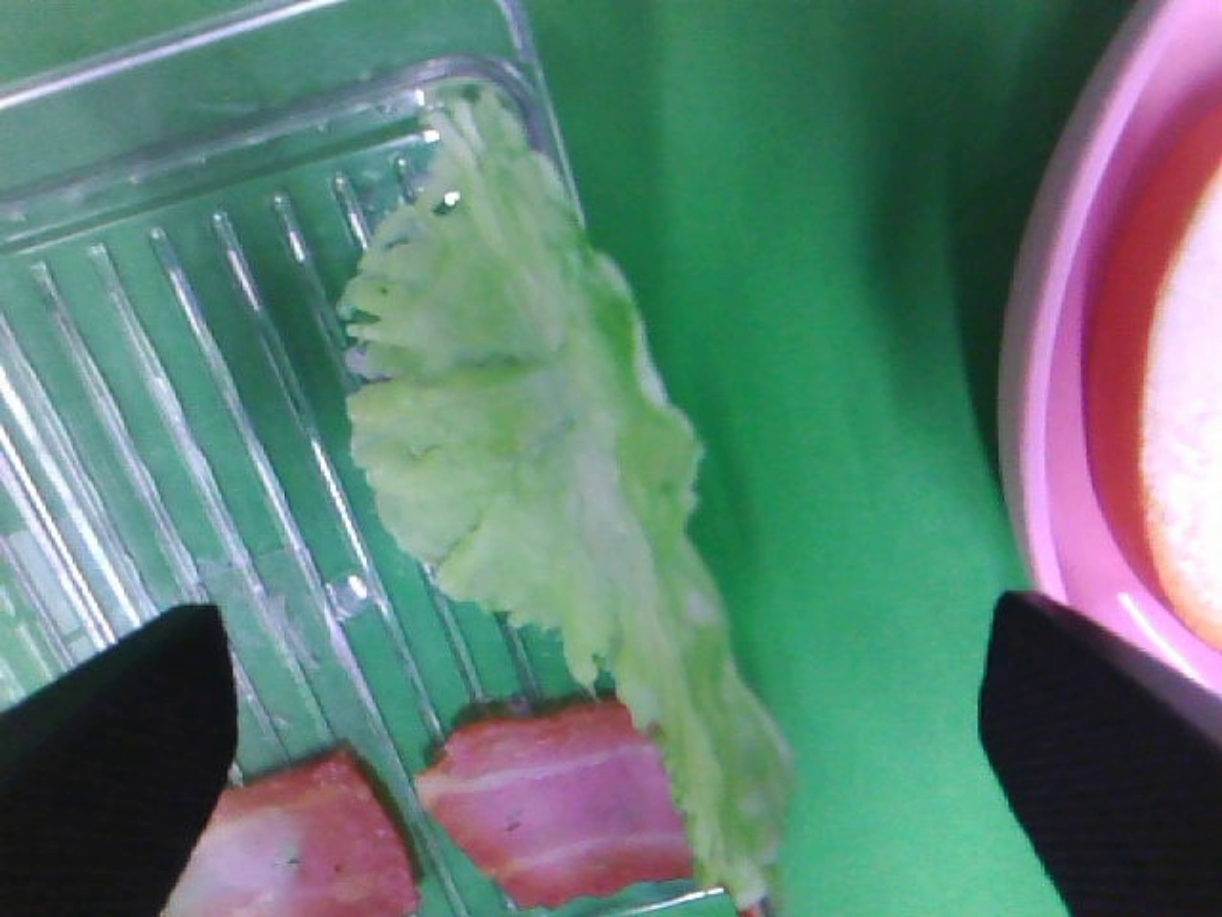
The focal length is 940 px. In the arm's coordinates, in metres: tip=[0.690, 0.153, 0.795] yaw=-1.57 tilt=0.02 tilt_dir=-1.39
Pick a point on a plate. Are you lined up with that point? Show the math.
Plate: pixel (1089, 572)
Where the gripper would land: (599, 516)
Offset right in the image ≈ 0.089 m
Offset up in the image ≈ -0.012 m
Image right, in the arm's axes = (cos(yaw), sin(yaw)) = (cos(-1.57), sin(-1.57)) = (0.001, -1.000)
Image up, in the arm's axes = (-sin(yaw), cos(yaw)) = (1.000, 0.001)
Move = offset right * image right + offset up * image up = 0.089 * (0.001, -1.000) + (-0.012) * (1.000, 0.001) = (-0.012, -0.089) m
New position = tip + move = (0.690, 0.153) + (-0.012, -0.089) = (0.678, 0.064) m
Length of the move = sqrt((-0.012)^2 + (-0.089)^2) = 0.090 m
Lined up (within 0.02 m)? 0.090 >= 0.02, so no
